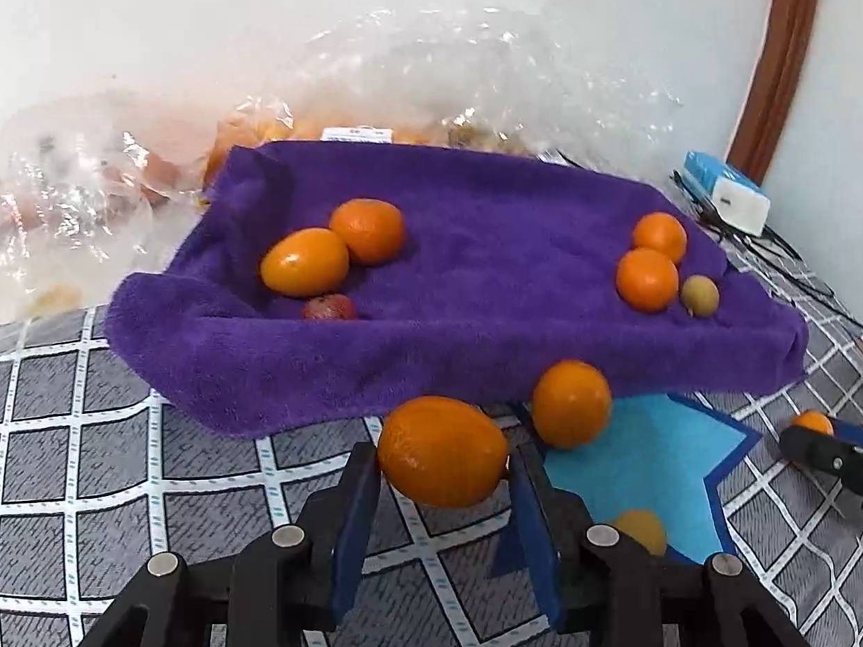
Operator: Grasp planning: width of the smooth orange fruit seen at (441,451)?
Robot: 3.5 cm or so.
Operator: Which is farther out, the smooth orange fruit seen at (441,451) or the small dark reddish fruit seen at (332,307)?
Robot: The farther one is the small dark reddish fruit.
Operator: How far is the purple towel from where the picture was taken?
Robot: Roughly 23.1 cm.
